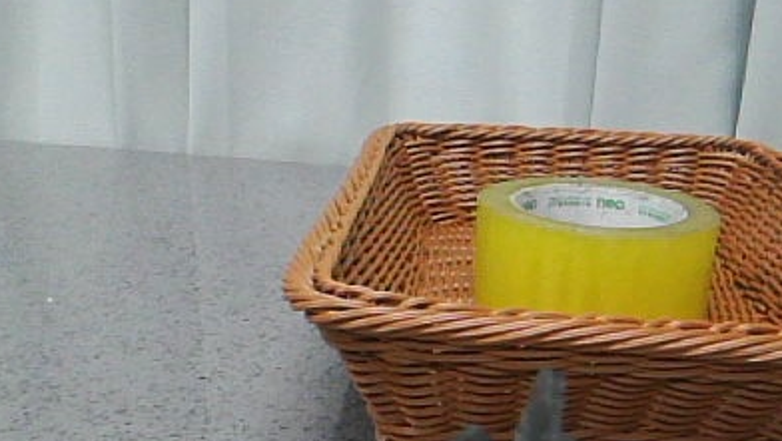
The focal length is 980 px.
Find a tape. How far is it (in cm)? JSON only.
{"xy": [571, 246], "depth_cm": 40.2}
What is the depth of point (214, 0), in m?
0.739
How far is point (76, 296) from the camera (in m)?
0.474
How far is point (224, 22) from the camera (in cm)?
74.5
